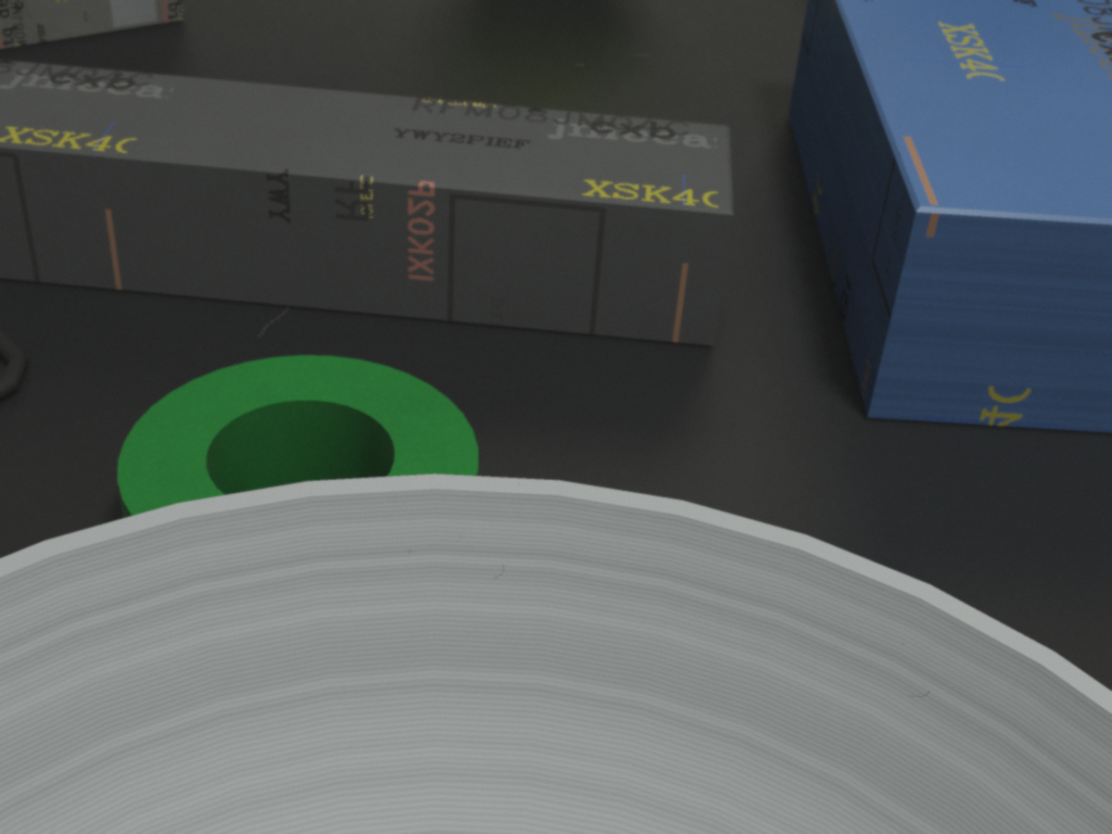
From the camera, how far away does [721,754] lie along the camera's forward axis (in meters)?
0.184

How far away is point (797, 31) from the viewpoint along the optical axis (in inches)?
18.60

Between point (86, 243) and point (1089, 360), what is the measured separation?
212 millimetres

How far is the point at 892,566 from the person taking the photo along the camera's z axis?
0.260 m

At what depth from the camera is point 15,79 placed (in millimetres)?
325

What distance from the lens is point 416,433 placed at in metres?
0.252

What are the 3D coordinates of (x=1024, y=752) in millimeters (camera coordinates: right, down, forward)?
(55, 39, 166)

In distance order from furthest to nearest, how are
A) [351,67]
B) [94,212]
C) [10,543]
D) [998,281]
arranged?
[351,67] → [94,212] → [998,281] → [10,543]

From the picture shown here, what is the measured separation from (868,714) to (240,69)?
31.0cm

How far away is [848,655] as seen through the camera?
0.178 metres

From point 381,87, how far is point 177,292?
4.91 inches

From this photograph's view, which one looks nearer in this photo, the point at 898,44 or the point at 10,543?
the point at 10,543

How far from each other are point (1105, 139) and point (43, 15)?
0.300 metres

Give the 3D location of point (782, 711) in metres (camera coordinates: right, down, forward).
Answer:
(0.029, 0.037, 0.181)

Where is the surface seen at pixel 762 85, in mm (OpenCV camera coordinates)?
(63, -101, 434)

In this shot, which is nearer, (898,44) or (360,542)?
(360,542)

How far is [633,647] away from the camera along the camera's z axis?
0.186m

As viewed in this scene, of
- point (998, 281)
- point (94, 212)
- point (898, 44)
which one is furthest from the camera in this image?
point (898, 44)

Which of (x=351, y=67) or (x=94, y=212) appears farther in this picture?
(x=351, y=67)

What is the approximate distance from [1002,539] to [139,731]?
0.538 ft

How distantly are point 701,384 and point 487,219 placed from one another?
57 millimetres

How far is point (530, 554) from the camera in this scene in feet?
0.611

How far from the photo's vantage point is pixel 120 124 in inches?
12.19
